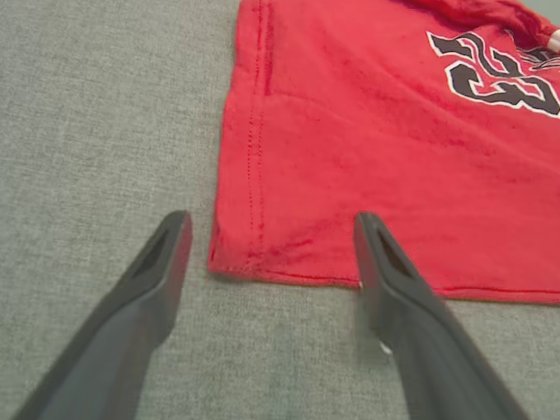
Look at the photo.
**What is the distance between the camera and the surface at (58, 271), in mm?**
127

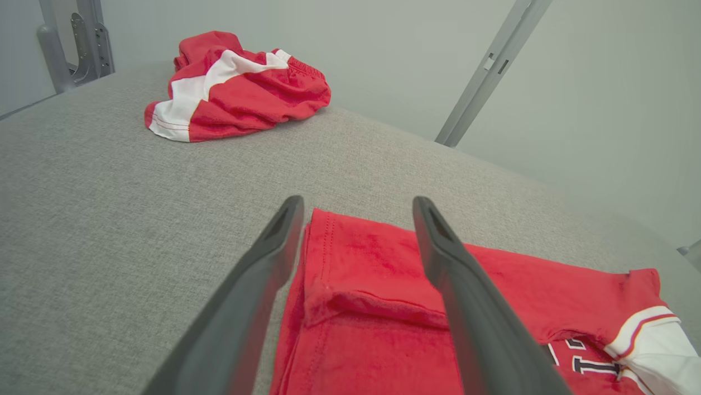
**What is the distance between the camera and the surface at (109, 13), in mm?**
609

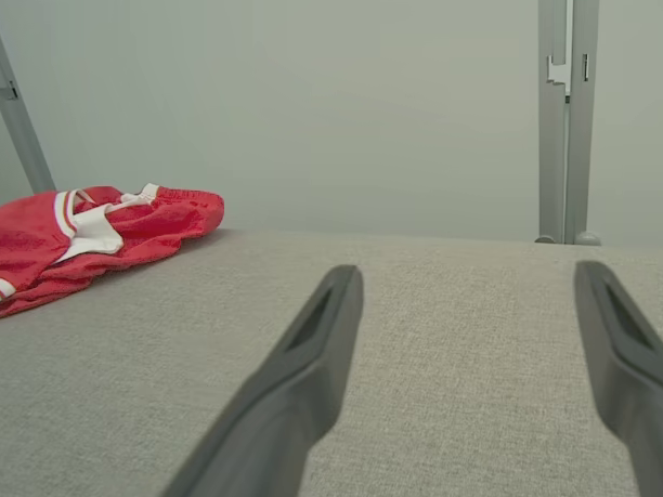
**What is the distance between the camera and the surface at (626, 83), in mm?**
574

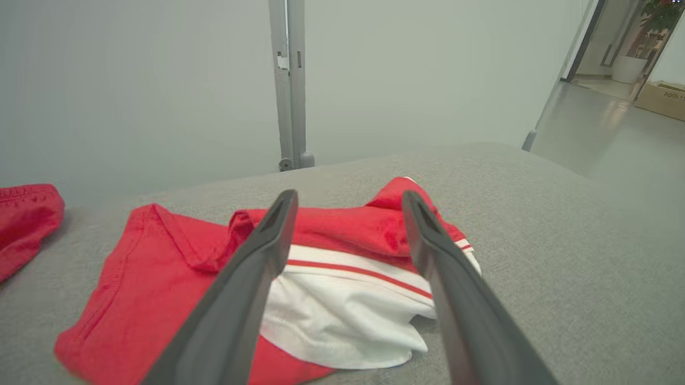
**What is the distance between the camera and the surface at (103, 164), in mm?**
519

